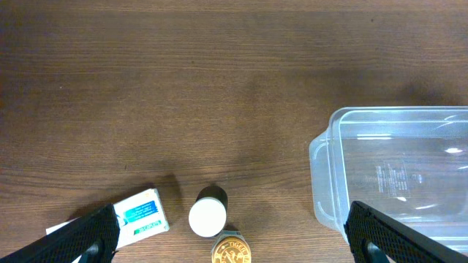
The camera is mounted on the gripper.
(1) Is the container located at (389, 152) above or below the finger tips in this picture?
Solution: above
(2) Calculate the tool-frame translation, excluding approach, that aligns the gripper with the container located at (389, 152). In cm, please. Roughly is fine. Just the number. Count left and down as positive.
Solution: [-21, 10]
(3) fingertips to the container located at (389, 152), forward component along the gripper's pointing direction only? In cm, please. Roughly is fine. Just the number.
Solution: 21
